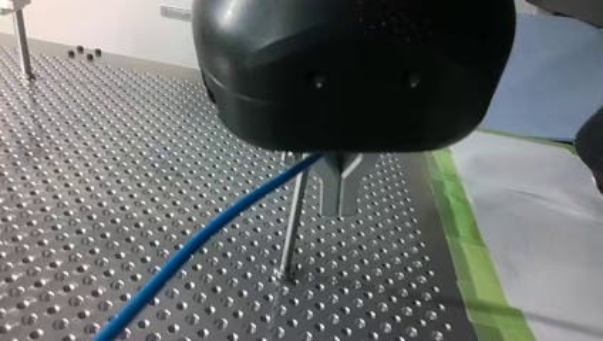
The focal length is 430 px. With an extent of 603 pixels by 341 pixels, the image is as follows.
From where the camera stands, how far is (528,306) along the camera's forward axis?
0.377 metres

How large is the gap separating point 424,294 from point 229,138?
0.304m

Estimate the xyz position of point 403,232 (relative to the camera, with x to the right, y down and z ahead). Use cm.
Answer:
(9.8, 4.9, 43.5)

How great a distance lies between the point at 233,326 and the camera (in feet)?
0.992

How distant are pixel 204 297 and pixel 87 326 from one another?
78mm

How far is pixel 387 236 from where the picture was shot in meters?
0.425

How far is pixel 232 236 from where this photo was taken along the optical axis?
0.384m

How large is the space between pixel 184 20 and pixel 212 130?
697 mm

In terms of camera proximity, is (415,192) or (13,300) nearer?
(13,300)

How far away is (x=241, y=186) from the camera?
1.493 feet

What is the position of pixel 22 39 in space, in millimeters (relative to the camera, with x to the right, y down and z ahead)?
(-371, -189, 563)

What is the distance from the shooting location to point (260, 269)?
35.9 centimetres

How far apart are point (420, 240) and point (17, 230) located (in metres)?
0.352

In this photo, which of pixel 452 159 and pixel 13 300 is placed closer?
pixel 13 300

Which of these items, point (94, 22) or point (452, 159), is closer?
point (452, 159)

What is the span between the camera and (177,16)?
1.121 meters

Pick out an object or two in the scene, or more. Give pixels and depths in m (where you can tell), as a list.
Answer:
- thin post [292, 228]: 0.329 m
- cable [209, 229]

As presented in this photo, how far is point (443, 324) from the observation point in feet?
1.113
